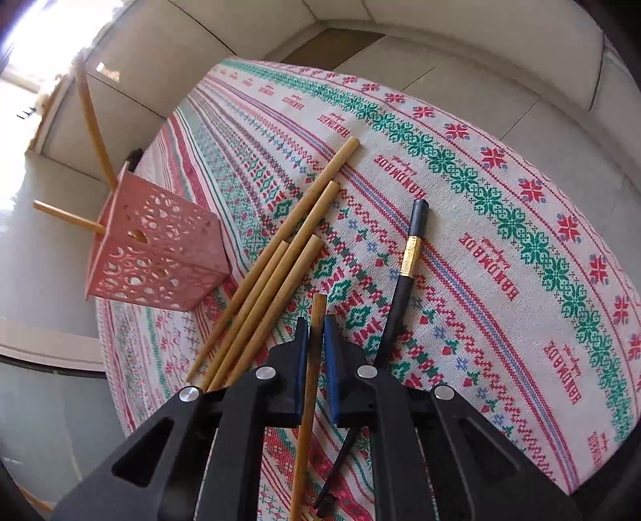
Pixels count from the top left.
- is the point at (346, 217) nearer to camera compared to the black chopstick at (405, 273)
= Nope.
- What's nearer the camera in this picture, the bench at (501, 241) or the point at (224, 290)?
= bench at (501, 241)
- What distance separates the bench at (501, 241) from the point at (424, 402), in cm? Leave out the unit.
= 7.4
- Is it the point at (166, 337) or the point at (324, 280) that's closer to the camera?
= point at (324, 280)
